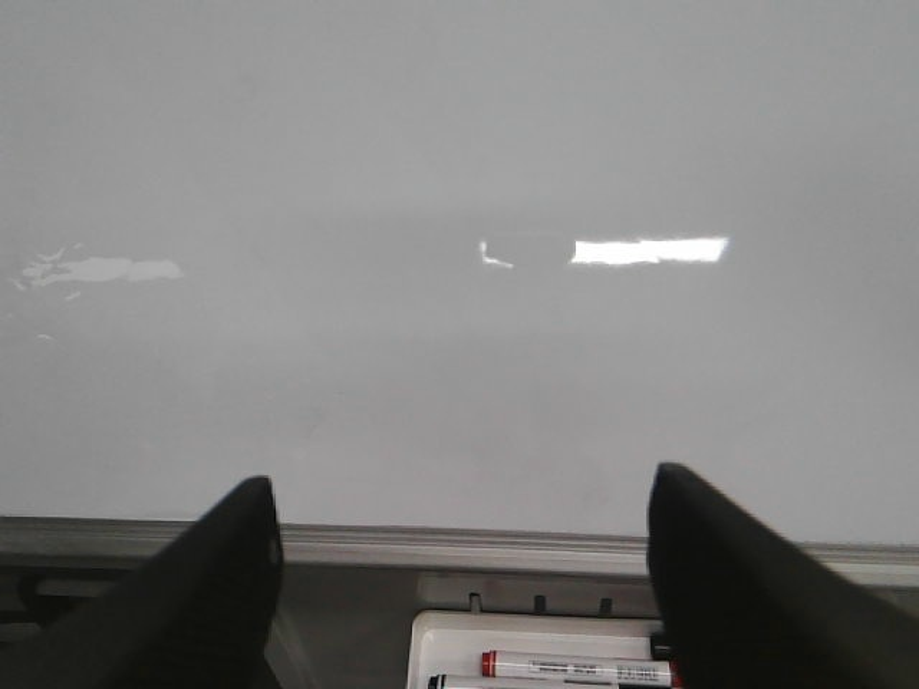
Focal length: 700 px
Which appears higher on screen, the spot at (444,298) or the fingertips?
the spot at (444,298)
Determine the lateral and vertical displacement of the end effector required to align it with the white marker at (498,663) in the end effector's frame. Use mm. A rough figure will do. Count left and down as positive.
[-23, 270]
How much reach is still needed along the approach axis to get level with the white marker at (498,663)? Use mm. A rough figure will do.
232
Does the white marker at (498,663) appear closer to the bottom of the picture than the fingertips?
yes
